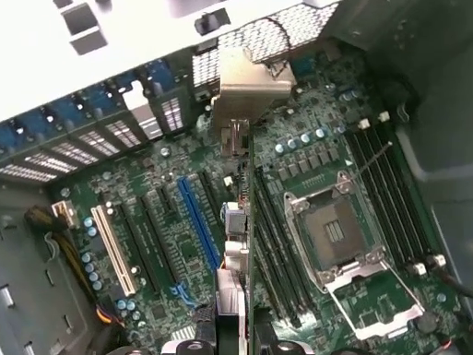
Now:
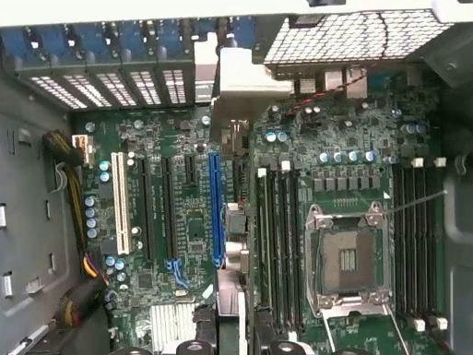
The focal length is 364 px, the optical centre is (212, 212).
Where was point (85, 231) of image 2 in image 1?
[90, 286]
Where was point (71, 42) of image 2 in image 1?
[20, 130]
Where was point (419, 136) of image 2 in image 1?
[359, 100]
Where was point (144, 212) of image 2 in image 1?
[137, 251]
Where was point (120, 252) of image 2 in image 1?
[127, 293]
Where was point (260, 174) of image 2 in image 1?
[227, 183]
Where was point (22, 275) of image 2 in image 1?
[43, 342]
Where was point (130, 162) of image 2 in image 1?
[110, 211]
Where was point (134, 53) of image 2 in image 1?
[75, 121]
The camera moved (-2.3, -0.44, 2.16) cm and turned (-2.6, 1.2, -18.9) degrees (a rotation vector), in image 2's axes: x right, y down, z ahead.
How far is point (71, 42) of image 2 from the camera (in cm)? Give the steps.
Match in image 1: (20, 130)
Lens distortion: small
Corrected for the turn = (20, 130) rotated by (2.6, -1.2, 18.9) degrees = (48, 51)
Parallax in x = 48 - 71 = -23 px
Pixels from centre = 48 - 212 = -164 px
Depth = (focal length * move right - pixels from centre * move ahead) / parallax = (364 * (-2.3) - (-164) * 2.16) / (-23) = (-837.2 - (-354.24)) / (-23) = -482.96 / (-23) = 21.0 cm
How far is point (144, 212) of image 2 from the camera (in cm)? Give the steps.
Match in image 1: (137, 251)
Lens distortion: small
Corrected for the turn = (137, 251) rotated by (2.6, -1.2, 18.9) degrees = (123, 207)
Parallax in x = 123 - 144 = -21 px
Pixels from centre = 123 - 212 = -89 px
Depth = (focal length * move right - pixels from centre * move ahead) / parallax = (364 * (-2.3) - (-89) * 2.16) / (-21) = (-837.2 - (-192.24)) / (-21) = -644.96 / (-21) = 30.7 cm
